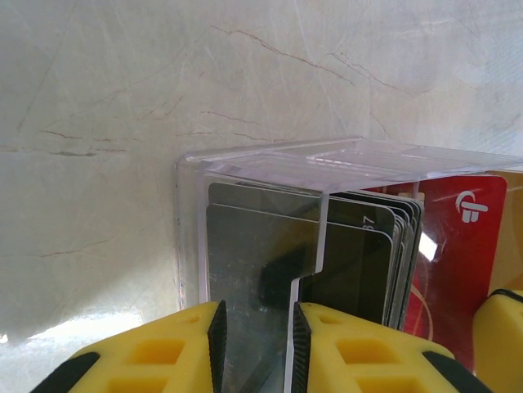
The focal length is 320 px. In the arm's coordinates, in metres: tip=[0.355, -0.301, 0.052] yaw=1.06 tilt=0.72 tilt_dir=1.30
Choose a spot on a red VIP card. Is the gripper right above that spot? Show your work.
Red VIP card: pixel (463, 205)
Going straight down, the gripper lands at: (248, 310)
Gap right in the image ≈ 0.061 m
Gap up in the image ≈ 0.028 m
Image right, in the arm's axes = (cos(yaw), sin(yaw)) = (cos(1.06), sin(1.06)) = (0.489, 0.872)
Image up, in the arm's axes = (-sin(yaw), cos(yaw)) = (-0.872, 0.489)
Move = gap right × image right + gap up × image up = 0.061 × (0.489, 0.872) + 0.028 × (-0.872, 0.489) = (0.005, 0.067) m
New position = tip + move = (0.355, -0.301) + (0.005, 0.067) = (0.360, -0.234) m
Length of the move = √(0.005² + 0.067²) = 0.067 m
Lined up (within 0.02 m)? 0.067 ≥ 0.02, so no
